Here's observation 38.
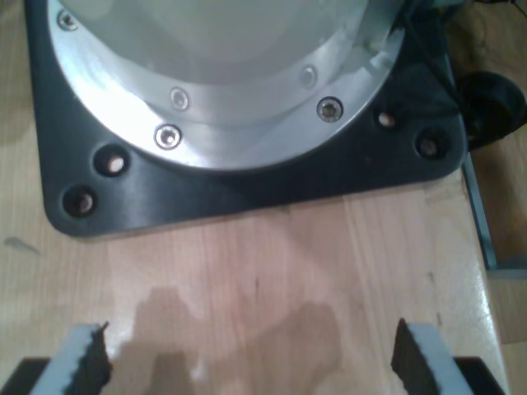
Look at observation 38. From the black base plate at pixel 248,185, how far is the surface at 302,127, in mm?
28
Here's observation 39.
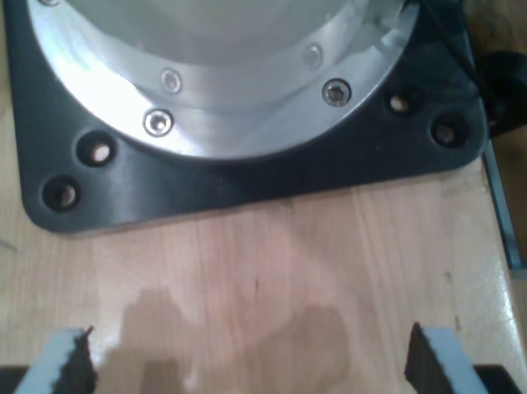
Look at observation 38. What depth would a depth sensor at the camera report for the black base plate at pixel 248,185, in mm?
173
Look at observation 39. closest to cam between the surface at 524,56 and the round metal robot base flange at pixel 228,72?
round metal robot base flange at pixel 228,72
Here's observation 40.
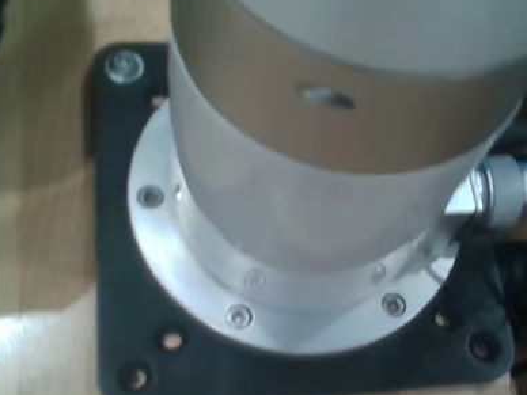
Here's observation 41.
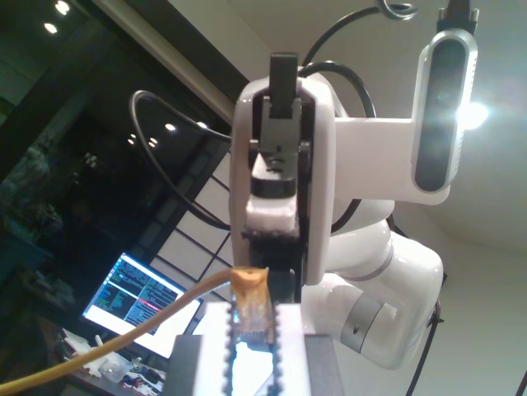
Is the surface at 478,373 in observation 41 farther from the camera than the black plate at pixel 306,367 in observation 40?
Yes
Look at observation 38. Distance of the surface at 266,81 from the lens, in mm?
147
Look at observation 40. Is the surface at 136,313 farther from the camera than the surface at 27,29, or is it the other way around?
surface at 27,29
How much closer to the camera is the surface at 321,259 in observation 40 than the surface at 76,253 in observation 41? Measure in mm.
2170
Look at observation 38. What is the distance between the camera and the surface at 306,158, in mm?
173
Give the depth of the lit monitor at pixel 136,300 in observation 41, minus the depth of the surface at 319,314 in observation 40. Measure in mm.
1695
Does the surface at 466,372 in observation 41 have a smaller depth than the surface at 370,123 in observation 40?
No
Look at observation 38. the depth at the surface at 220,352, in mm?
169
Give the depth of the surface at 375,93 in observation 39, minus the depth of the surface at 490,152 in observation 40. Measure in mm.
-124
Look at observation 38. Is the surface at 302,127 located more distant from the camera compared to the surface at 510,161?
No
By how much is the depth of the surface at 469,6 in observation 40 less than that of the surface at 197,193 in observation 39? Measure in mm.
36
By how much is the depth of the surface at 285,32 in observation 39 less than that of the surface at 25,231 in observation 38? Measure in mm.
44
